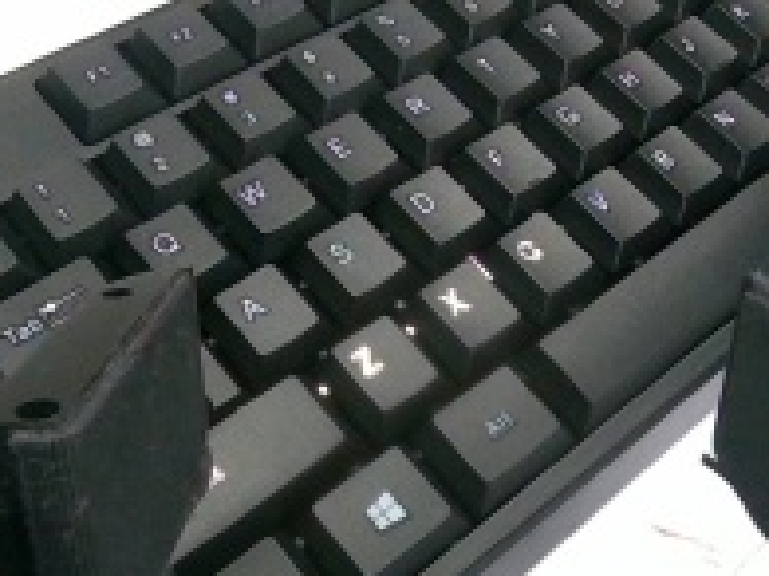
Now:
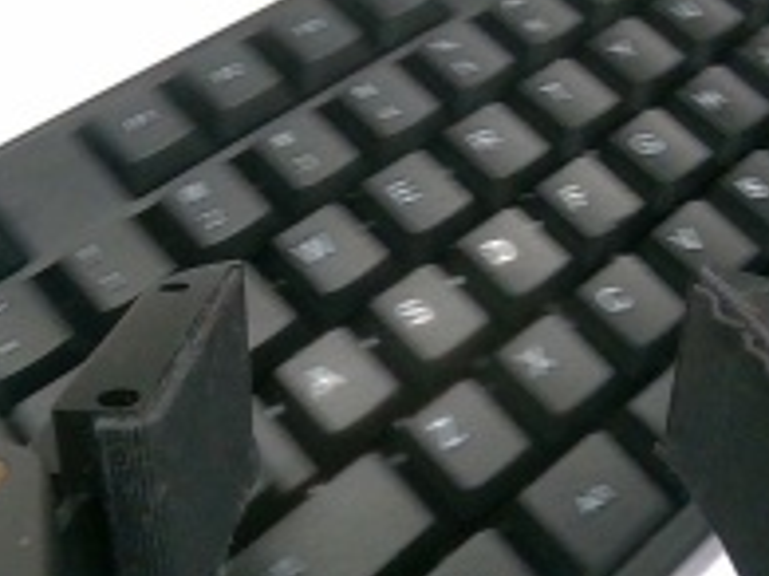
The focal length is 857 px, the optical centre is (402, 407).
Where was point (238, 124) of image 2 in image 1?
[188, 82]
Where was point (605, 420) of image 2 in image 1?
[513, 355]
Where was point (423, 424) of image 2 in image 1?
[343, 353]
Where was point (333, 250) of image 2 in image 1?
[267, 196]
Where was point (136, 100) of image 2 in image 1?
[94, 56]
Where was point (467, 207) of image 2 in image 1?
[396, 164]
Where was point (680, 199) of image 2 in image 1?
[596, 165]
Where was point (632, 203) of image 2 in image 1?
[547, 167]
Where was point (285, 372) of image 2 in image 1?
[220, 301]
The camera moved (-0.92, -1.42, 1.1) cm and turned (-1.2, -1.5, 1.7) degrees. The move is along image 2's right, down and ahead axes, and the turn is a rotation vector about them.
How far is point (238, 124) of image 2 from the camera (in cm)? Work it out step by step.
In image 1: (188, 82)
Lens distortion: small
Corrected for the turn = (188, 82) rotated by (1.2, 1.5, -1.7) degrees = (200, 70)
Disparity in y = 70 - 124 = -54 px
Pixels from centre = 70 - 407 = -337 px
Depth = (focal length * move down - pixels from centre * move ahead) / disparity = (857 * (-1.42) - (-337) * 1.1) / (-54) = (-1216.94 - (-370.7)) / (-54) = -846.24 / (-54) = 15.7 cm
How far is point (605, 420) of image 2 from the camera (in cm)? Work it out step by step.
In image 1: (513, 355)
Lens distortion: small
Corrected for the turn = (513, 355) rotated by (1.2, 1.5, -1.7) degrees = (534, 333)
Disparity in y = 333 - 420 = -87 px
Pixels from centre = 333 - 407 = -74 px
Depth = (focal length * move down - pixels from centre * move ahead) / disparity = (857 * (-1.42) - (-74) * 1.1) / (-87) = (-1216.94 - (-81.4)) / (-87) = -1135.54 / (-87) = 13.1 cm
